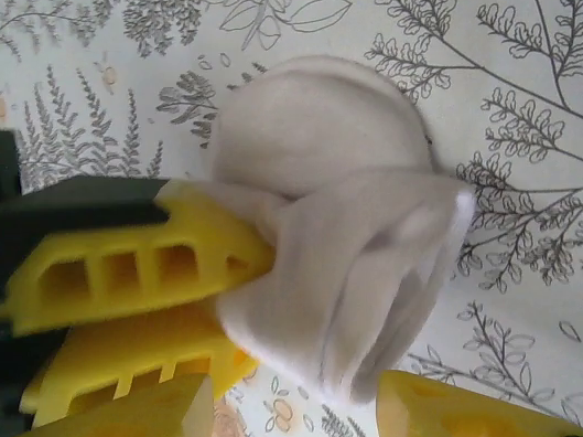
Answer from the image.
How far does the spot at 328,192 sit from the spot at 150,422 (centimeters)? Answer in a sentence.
The real-world distance between the spot at 150,422 and the spot at 328,192 is approximately 7.0 cm.

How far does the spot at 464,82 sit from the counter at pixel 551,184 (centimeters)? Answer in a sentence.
The real-world distance between the counter at pixel 551,184 and the spot at 464,82 is approximately 3.2 cm.

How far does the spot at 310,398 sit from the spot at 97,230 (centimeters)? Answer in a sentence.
The real-world distance between the spot at 97,230 and the spot at 310,398 is approximately 10.2 cm.

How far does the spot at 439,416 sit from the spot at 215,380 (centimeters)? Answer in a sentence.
The real-world distance between the spot at 215,380 and the spot at 439,416 is approximately 6.2 cm.

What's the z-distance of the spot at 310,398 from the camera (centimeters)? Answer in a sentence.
Along the camera's viewing axis, the spot at 310,398 is 15.5 cm out.

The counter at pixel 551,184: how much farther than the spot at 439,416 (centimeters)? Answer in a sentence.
The camera's distance to the counter at pixel 551,184 is greater than its distance to the spot at 439,416 by 2.9 cm.

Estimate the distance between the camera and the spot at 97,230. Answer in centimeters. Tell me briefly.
The spot at 97,230 is at a depth of 9.1 cm.

